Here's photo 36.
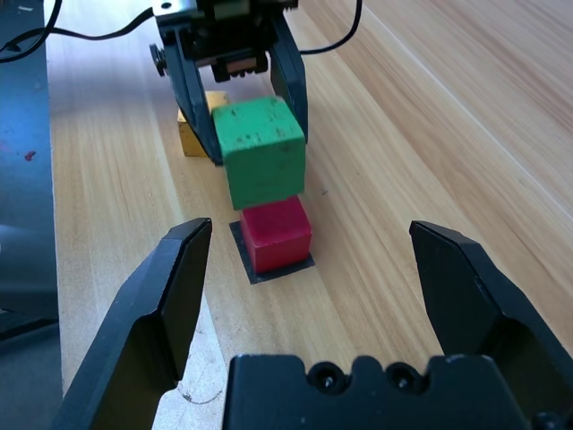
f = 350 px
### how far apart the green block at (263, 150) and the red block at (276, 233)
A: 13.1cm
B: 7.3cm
B

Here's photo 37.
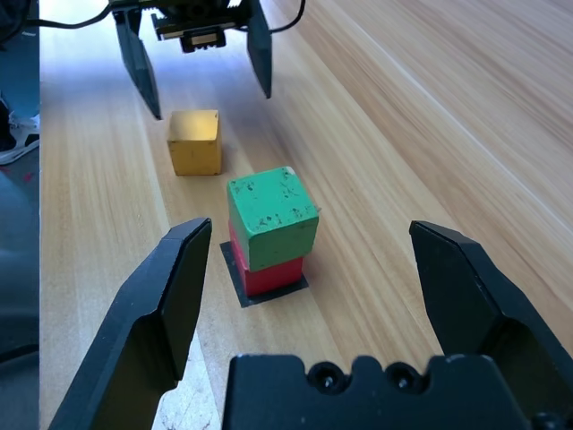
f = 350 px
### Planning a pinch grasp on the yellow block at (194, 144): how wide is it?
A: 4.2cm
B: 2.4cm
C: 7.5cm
A

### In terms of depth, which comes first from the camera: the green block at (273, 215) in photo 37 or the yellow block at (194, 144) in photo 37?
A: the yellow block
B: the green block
B

